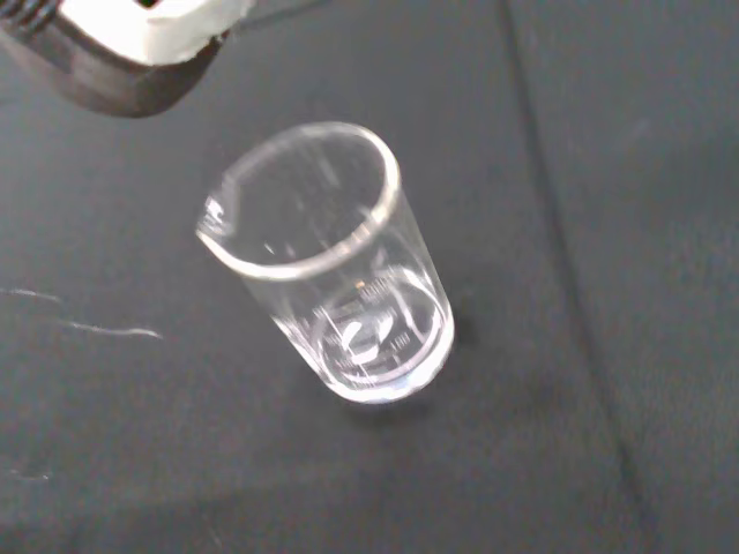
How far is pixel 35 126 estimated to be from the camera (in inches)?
20.58

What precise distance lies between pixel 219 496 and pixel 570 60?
28.4cm

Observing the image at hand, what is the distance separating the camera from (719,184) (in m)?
0.306

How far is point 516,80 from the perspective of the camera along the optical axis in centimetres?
38.9

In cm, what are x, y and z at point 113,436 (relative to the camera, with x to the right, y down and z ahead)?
(-11.9, 7.3, 32.6)

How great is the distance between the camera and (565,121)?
0.357 metres

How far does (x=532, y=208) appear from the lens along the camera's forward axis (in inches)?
12.97

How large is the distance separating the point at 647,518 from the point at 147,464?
0.668 feet

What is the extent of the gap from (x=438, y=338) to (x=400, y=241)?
0.061 metres

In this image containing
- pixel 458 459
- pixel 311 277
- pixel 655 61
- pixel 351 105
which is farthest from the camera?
pixel 351 105

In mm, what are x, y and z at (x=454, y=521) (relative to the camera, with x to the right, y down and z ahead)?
(29, 87, 252)

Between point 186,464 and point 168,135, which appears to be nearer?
point 186,464

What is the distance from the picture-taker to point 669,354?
10.44 inches

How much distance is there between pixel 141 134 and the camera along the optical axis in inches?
18.59

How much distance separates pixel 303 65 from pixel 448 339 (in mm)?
249

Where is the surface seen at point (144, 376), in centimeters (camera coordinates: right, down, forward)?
(-11.0, 4.8, 34.3)

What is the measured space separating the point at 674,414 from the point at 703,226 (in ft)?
0.288

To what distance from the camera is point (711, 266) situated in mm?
283

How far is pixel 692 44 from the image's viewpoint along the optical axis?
363 millimetres

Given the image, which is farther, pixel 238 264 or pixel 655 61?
pixel 655 61

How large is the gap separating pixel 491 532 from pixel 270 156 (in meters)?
0.156

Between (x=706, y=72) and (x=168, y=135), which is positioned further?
(x=168, y=135)

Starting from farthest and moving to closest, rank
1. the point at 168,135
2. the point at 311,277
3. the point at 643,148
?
the point at 168,135
the point at 643,148
the point at 311,277
